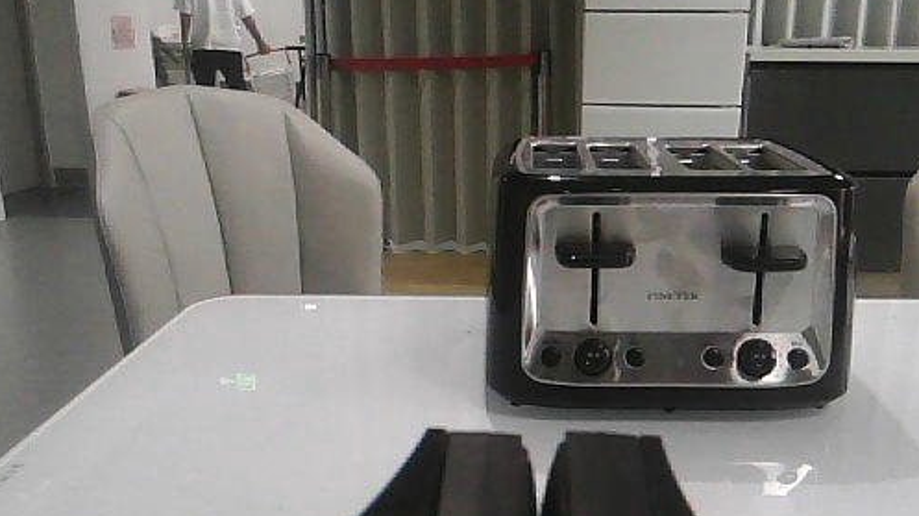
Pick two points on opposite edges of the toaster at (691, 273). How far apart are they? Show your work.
True size ≈ 25.0 cm
Edge pixels: (490, 270), (850, 276)
Size in the image = √((850 - 490)² + (276 - 270)²) = 360 px
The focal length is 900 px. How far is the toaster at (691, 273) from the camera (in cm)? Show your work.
Depth = focal length · true size / size in the image = 900 · 25.0 / 360 = 62.5 cm
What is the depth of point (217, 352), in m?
0.78
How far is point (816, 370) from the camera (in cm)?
64.2
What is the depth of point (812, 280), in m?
0.63
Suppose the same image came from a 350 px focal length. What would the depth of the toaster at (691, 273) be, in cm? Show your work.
Depth = focal length · true size / size in the image = 350 · 25.0 / 360 = 24.3 cm
